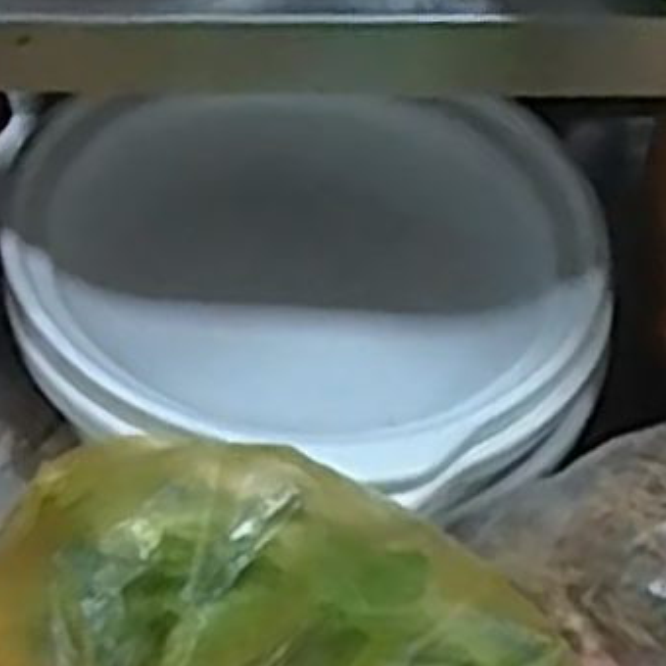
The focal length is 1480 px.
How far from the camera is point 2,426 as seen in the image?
830 millimetres

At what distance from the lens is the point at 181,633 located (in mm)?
568

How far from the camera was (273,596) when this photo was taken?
56.8 cm

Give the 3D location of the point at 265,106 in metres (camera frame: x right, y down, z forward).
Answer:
(-0.040, -0.133, 0.861)

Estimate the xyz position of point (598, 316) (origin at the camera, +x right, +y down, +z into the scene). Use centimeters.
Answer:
(13.0, -0.9, 74.4)

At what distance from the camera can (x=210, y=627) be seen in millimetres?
571

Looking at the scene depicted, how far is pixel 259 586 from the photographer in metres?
0.572

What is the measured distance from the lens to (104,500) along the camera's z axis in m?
0.610

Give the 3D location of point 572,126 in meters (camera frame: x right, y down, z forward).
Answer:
(0.165, -0.143, 1.023)

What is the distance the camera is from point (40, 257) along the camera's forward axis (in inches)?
29.11

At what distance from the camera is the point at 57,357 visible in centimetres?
70.6

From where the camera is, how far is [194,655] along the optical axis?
566 mm

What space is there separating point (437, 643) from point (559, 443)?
8.94 inches
